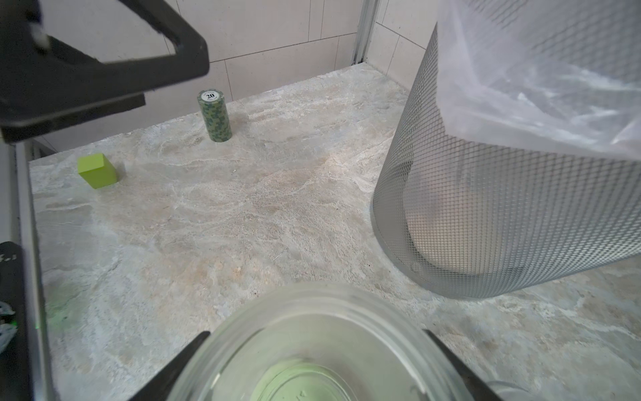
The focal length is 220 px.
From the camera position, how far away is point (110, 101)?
0.098 meters

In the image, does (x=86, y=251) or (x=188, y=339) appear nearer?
(x=188, y=339)

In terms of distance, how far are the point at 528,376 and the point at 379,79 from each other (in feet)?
1.947

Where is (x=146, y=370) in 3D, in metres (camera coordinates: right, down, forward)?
(-0.162, 0.144, 0.220)

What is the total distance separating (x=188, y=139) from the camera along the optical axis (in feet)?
1.315

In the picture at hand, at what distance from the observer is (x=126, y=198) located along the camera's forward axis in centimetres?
32.5

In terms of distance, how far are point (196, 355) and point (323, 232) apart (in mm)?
255

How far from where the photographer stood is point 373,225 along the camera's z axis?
33.2 centimetres

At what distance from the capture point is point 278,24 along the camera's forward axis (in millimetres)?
496

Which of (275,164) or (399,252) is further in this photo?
(275,164)

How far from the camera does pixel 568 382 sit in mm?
245

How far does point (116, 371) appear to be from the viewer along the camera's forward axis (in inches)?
8.57

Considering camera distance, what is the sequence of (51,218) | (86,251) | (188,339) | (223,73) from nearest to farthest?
(188,339)
(86,251)
(51,218)
(223,73)

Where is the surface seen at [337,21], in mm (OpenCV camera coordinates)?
(68, -451, 567)

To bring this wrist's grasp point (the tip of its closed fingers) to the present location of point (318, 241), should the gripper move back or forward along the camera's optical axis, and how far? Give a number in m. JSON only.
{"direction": "forward", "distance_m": 0.217}

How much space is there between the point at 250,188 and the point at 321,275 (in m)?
0.167

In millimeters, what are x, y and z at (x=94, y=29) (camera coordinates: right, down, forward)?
(-334, -266, 349)

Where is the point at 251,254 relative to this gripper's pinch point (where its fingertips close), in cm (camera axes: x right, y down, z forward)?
(-7.7, 0.1, 19.8)

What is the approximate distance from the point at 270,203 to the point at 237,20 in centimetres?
37.3

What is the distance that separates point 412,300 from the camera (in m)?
0.278

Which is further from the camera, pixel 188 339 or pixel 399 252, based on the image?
pixel 399 252

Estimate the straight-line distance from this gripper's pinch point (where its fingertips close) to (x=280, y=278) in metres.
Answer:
0.191

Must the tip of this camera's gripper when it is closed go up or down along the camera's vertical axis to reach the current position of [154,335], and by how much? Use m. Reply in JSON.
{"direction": "down", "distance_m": 0.069}

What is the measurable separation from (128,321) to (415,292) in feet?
1.093

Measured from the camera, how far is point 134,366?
0.221 m

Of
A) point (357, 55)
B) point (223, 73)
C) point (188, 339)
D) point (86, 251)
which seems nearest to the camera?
point (188, 339)
